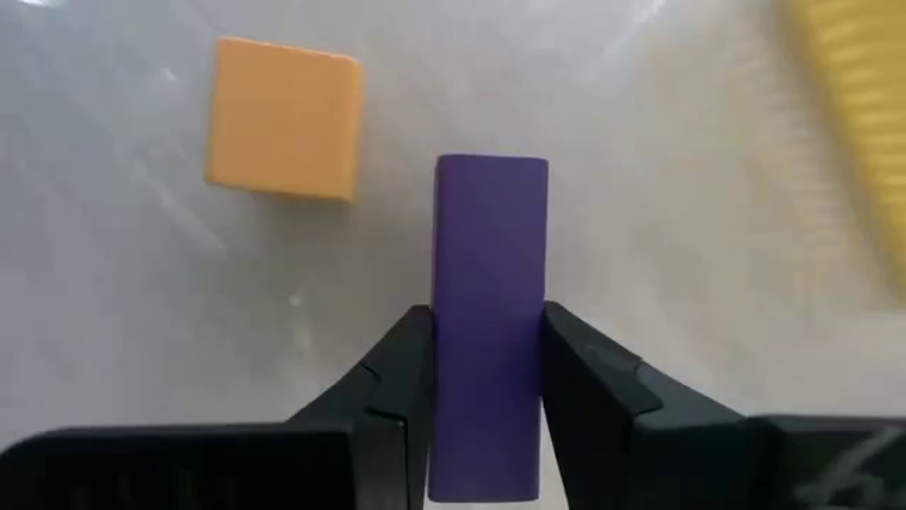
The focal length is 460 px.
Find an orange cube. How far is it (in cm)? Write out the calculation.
Pixel: (288, 89)
Opposite edges: (211, 110), (358, 127)
Size in pixels = √((358 - 211)² + (127 - 110)²) = 148 px
Real size ≈ 2.9 cm
Depth = focal length × real size / size in pixels = 460 × 2.9 / 148 = 9.0 cm
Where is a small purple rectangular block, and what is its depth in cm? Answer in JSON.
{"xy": [491, 189], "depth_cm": 9.8}
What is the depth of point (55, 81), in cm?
11.9
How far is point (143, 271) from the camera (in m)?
0.124
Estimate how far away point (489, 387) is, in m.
0.098
